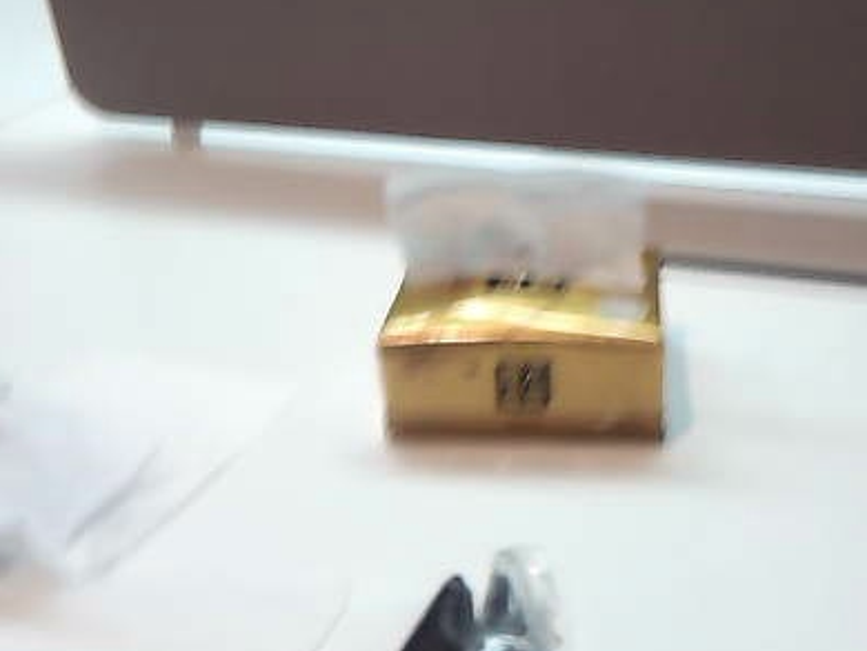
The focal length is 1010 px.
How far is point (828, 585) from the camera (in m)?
0.40
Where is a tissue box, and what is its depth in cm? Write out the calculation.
Location: (499, 354)
Edges: (379, 345), (661, 345)
Apparent size = 661 - 379 = 282 px
True size ~ 12.9 cm
Distance = focal length * true size / apparent size = 1010 * 12.9 / 282 = 46.2 cm
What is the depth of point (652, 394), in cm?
47.1
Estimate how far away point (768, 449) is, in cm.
47.9
